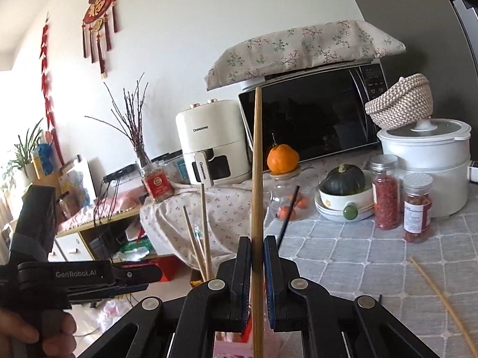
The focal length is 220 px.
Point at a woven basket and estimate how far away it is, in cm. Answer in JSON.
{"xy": [407, 103], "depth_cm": 32.2}
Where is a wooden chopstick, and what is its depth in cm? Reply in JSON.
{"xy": [197, 250], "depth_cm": 24.7}
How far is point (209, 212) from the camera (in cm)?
68.3
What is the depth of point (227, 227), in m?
0.698
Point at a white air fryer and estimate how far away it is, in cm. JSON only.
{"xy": [211, 130], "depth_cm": 66.2}
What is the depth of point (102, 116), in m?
0.929
